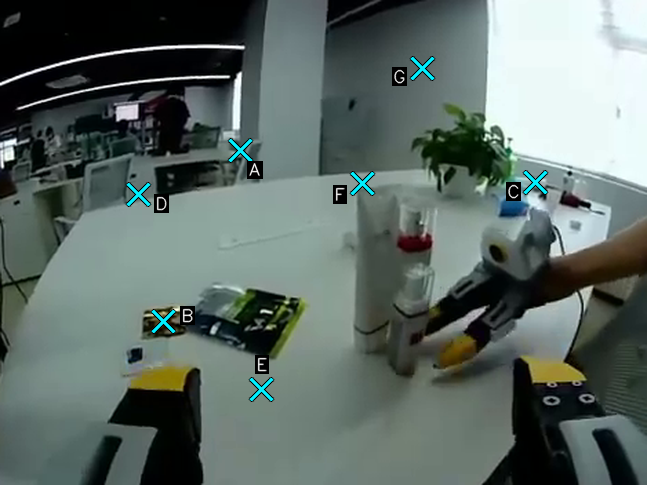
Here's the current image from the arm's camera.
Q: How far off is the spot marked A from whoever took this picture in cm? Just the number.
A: 326.9
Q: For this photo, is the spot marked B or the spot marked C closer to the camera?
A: spot marked B
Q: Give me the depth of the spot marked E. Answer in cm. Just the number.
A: 26.6
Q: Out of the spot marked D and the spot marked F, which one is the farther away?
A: spot marked D
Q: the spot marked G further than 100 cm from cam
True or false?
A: True.
